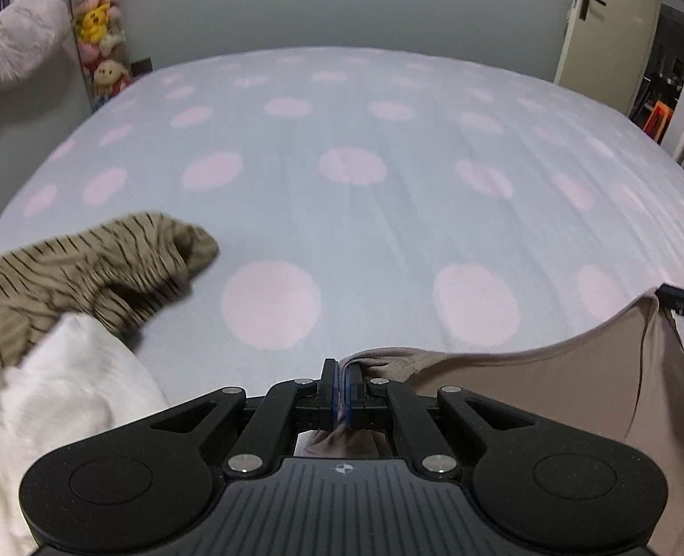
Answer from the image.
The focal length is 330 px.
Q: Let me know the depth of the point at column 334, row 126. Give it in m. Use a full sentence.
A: The point at column 334, row 126 appears at a camera distance of 0.381 m.
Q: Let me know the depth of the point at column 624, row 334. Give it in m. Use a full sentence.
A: The point at column 624, row 334 appears at a camera distance of 0.204 m.
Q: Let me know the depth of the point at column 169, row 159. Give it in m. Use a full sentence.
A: The point at column 169, row 159 appears at a camera distance of 0.334 m.
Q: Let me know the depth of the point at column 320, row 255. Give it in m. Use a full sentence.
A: The point at column 320, row 255 appears at a camera distance of 0.243 m.
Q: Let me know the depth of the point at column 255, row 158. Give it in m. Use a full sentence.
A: The point at column 255, row 158 appears at a camera distance of 0.328 m.
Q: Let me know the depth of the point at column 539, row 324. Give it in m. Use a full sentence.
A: The point at column 539, row 324 appears at a camera distance of 0.213 m.
